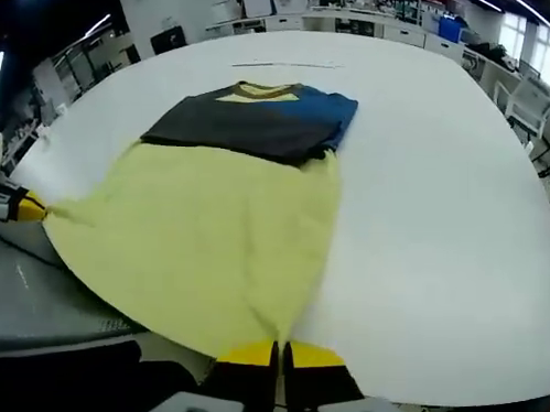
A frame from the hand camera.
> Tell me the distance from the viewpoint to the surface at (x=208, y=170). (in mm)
I'd say 244 mm.
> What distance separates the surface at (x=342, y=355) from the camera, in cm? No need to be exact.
I'd say 13 cm.
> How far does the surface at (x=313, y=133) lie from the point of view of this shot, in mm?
Looks like 278 mm.
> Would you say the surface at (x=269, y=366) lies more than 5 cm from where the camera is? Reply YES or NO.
YES
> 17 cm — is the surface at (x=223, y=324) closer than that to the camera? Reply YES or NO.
YES
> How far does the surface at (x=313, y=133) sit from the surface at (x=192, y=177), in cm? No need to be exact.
The distance is about 15 cm.
